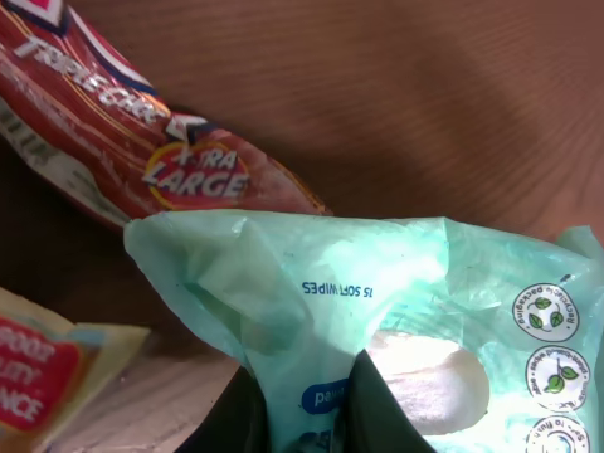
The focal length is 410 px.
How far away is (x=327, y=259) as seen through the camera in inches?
3.18

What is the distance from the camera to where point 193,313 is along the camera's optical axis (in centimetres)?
8.6

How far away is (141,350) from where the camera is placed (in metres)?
0.125

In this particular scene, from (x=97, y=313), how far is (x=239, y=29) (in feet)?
0.385

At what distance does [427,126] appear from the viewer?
0.706 feet

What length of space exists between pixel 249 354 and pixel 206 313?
0.013 metres

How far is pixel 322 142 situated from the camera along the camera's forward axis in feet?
0.576

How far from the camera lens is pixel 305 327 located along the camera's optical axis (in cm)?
7.5

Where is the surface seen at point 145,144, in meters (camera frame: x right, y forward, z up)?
(-0.046, 0.120, 0.024)

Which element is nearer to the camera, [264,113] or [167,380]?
[167,380]

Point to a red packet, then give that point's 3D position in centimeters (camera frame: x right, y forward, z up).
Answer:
(130, 126), at (-5.0, 11.7, 2.9)

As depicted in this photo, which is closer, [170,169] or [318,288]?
[318,288]

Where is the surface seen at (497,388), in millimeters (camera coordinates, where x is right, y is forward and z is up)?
(51, 107, -42)

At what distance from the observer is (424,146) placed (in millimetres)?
212

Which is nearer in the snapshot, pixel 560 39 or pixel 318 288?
pixel 318 288

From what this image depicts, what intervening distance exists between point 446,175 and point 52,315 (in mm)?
191

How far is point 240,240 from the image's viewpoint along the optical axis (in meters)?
0.081

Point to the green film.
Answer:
(420, 288)

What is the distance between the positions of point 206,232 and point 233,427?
37 millimetres
